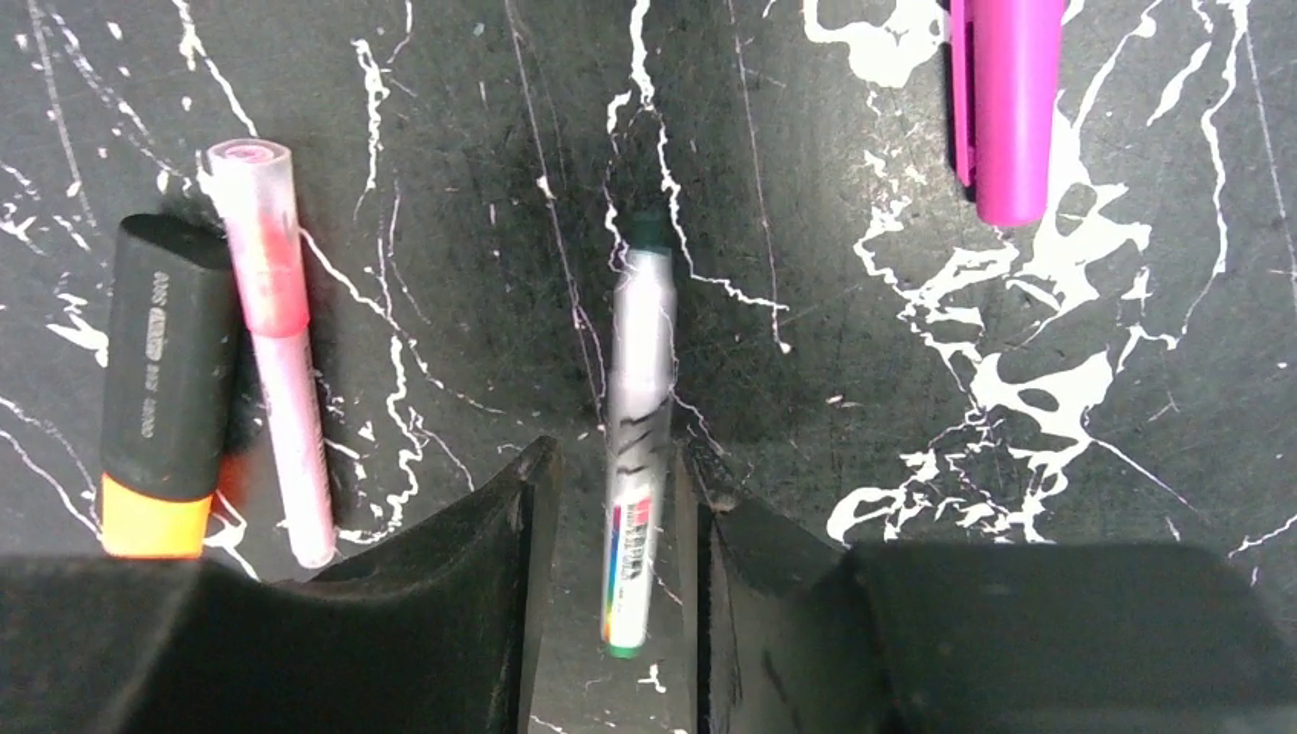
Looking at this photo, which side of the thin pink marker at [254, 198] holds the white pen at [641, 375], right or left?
Right
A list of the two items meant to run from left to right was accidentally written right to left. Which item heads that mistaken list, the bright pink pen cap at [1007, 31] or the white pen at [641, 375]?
The bright pink pen cap
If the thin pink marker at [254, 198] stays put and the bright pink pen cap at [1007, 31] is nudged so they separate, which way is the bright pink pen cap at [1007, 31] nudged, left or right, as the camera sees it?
Right
